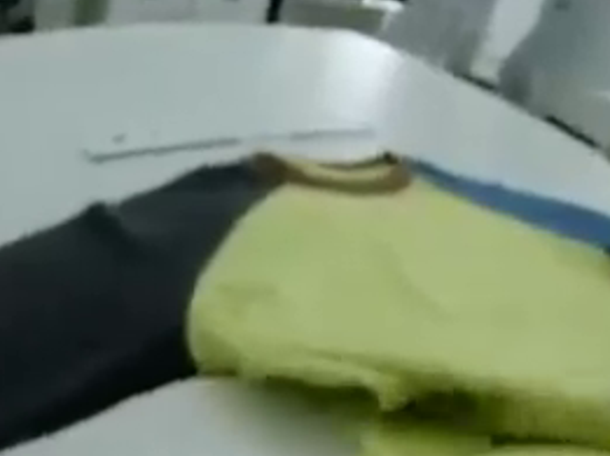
The camera is separated from the spot at pixel (335,85) by 66.1 cm.
Checking the garment near (424,328) against the spot at pixel (454,429), the one with less depth is the spot at pixel (454,429).
The 3D distance between the spot at pixel (253,235) and the garment near (424,328) comes to 11.3 cm.
The spot at pixel (96,403) appears at a camera distance of 17.6 cm.
Looking through the camera, the spot at pixel (410,382) is about 17.4 cm away.
